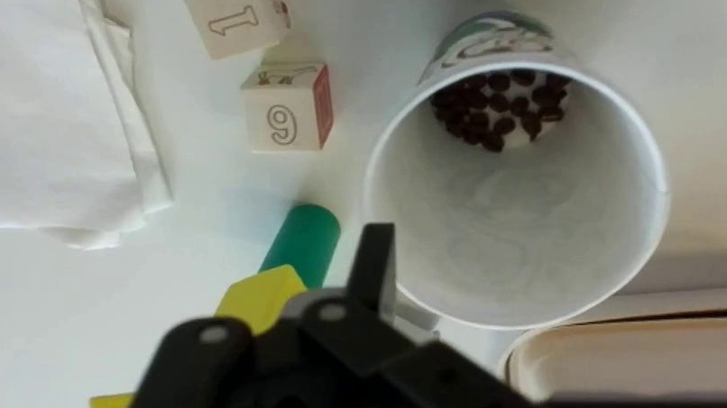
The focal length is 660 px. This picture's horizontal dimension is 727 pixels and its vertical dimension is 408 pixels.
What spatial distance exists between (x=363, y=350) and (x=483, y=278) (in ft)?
0.387

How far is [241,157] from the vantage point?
323 mm

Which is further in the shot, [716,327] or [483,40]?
[716,327]

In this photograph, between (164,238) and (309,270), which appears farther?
(164,238)

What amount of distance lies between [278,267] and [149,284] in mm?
129

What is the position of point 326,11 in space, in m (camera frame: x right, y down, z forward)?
(-0.015, -0.081, 0.279)

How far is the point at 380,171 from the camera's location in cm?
19.5

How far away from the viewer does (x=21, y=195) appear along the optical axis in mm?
353

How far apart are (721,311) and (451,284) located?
182 mm

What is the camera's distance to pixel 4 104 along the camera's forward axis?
32.7 centimetres

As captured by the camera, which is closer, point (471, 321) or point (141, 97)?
point (471, 321)

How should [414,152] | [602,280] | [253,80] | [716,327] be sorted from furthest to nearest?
[716,327] > [253,80] > [414,152] > [602,280]

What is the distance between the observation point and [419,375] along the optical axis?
0.305ft

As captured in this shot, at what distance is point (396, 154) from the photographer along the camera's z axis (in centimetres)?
21.1

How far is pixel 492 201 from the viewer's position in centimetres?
25.7

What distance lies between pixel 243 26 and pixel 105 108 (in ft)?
0.321

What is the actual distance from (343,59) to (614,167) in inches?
5.10

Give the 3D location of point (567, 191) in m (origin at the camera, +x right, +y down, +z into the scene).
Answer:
(0.077, -0.005, 0.243)

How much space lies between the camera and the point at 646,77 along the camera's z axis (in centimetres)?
27.3

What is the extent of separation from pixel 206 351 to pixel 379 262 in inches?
1.72

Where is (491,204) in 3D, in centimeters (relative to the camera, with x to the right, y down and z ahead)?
(5.0, 0.0, 25.5)

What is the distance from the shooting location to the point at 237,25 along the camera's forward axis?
0.257 m

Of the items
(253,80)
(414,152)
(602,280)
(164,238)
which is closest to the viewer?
(602,280)
